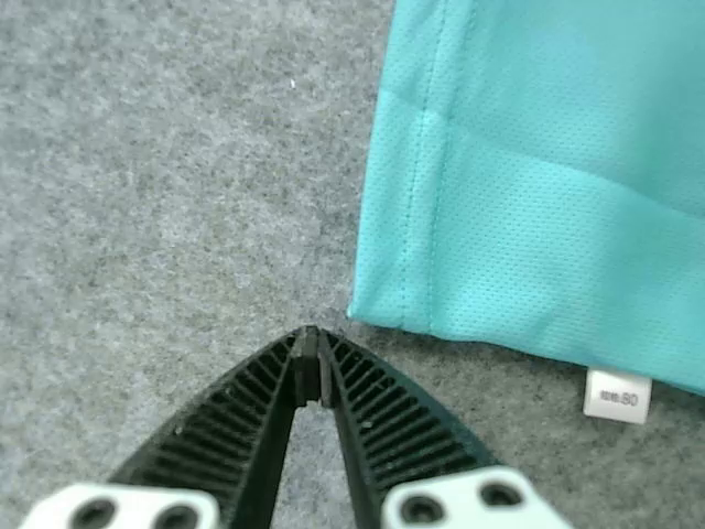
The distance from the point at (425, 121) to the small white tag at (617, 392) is 8 centimeters.
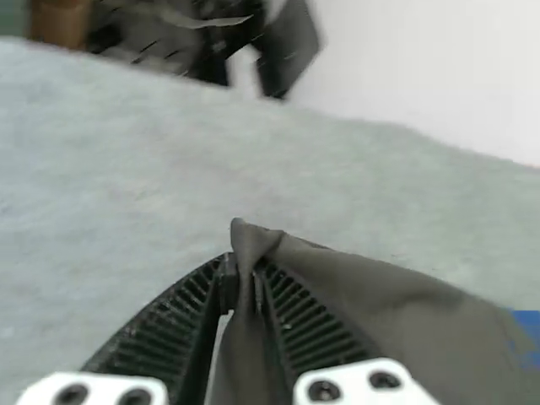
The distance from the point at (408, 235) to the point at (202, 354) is 30 centimeters.
